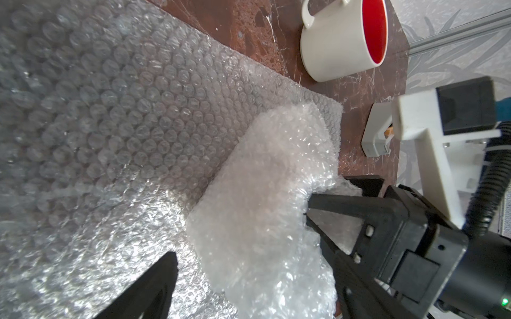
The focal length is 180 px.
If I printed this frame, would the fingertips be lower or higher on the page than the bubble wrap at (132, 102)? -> Lower.
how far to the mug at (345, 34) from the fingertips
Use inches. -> About 9.0 inches.
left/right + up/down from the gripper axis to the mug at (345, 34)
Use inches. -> Right: 4.0 inches and up: 4.4 inches.
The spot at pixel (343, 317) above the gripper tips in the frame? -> No.
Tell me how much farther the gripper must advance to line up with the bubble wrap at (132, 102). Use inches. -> About 2.9 inches.
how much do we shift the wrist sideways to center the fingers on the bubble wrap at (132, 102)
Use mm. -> Left: 90 millimetres.
